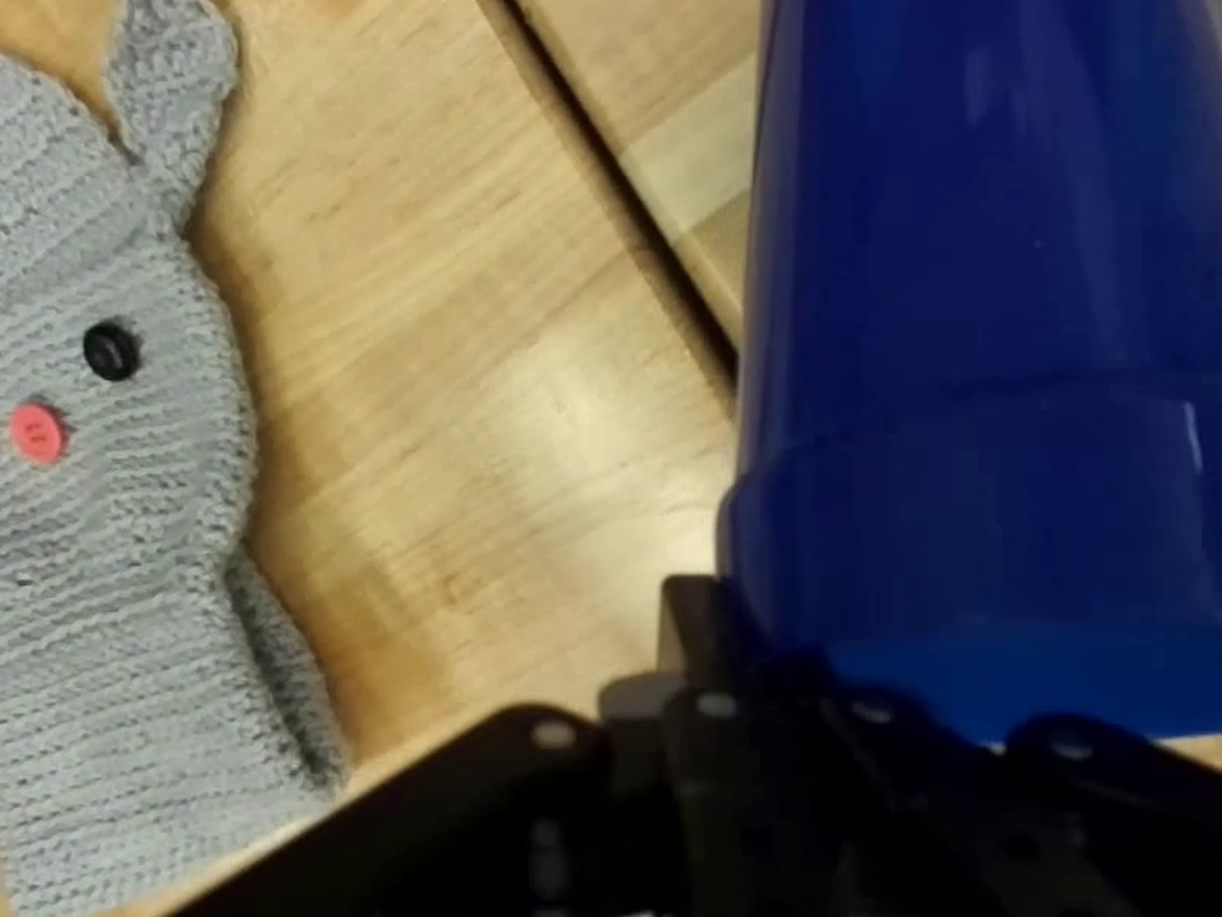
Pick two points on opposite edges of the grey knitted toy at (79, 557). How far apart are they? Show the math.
Physical size ≈ 26.9 cm
Edges: (3, 57), (131, 897)
Size in the image = sqrt((131 - 3)^2 + (897 - 57)^2) = 850 px
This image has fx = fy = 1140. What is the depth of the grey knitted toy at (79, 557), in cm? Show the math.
Depth = focal length * physical size / size in the image = 1140 * 26.9 / 850 = 36.1 cm
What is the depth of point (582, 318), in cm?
31.5
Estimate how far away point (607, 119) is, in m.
0.304
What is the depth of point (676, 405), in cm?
31.0
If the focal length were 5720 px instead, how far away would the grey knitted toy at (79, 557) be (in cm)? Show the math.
Depth = focal length * physical size / size in the image = 5720 * 26.9 / 850 = 181.0 cm
